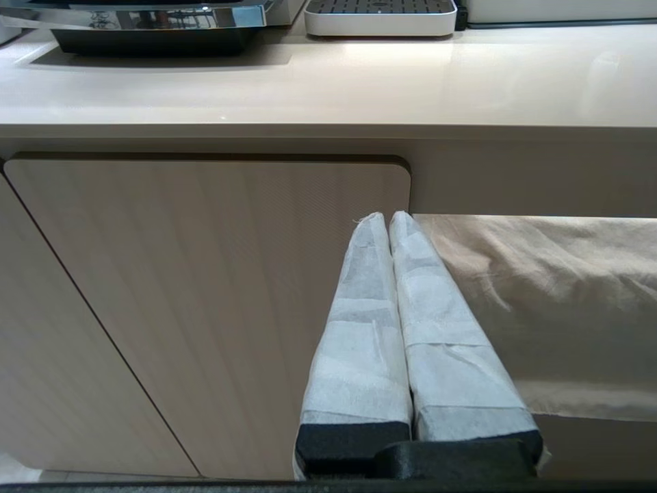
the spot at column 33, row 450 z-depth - 100.7cm.
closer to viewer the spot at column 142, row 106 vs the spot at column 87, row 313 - The spot at column 142, row 106.
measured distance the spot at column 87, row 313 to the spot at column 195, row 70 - 35.6cm.
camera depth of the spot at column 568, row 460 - 84.9cm.
